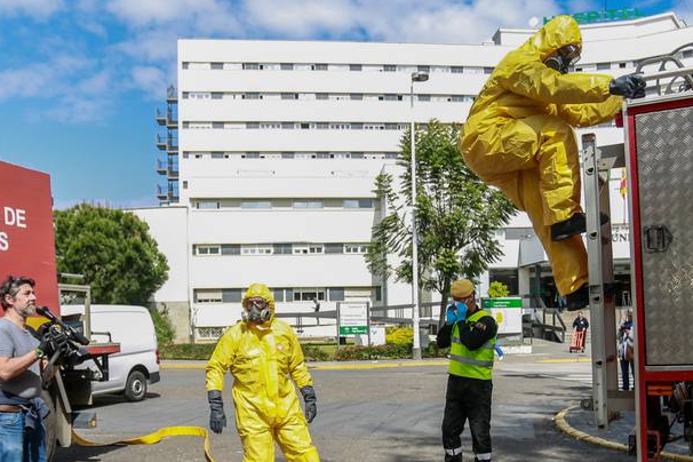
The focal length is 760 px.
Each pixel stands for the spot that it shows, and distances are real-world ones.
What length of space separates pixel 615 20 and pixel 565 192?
68.9m

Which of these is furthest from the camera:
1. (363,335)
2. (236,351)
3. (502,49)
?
(502,49)

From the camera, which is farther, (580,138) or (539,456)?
(539,456)

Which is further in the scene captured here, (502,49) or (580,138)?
(502,49)

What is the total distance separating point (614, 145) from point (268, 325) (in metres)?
3.11

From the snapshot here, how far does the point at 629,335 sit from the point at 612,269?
39cm

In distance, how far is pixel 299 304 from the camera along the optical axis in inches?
1734

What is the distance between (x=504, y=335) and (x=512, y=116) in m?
26.4

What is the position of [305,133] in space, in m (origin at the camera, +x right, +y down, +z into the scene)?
(-2.88, -6.92, 57.19)

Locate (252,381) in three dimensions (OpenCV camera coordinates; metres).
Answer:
(-0.73, 1.19, 5.85)

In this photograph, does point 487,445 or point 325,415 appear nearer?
point 487,445

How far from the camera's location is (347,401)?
14553mm

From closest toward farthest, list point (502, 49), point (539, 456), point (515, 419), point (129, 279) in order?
point (539, 456) < point (515, 419) < point (129, 279) < point (502, 49)

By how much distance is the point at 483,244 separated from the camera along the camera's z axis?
3000 centimetres

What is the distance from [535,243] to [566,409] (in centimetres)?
2351

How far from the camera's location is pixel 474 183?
29.7m

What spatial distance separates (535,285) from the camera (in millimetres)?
37238

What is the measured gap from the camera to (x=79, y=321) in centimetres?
1001

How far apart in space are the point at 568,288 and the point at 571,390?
39.8 ft

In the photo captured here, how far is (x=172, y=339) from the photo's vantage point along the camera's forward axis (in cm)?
4199

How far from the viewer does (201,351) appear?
3419cm

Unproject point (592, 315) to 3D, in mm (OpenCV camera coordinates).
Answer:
(1380, 476, 4161)

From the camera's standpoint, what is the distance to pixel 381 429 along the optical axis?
10.7 m
